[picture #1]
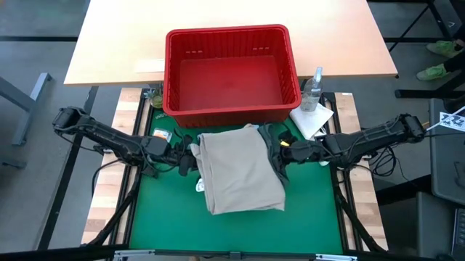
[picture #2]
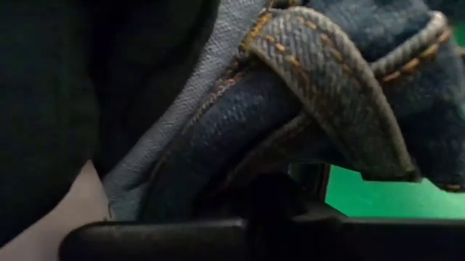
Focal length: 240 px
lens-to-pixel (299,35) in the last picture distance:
6 cm
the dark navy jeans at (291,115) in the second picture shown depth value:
7 cm
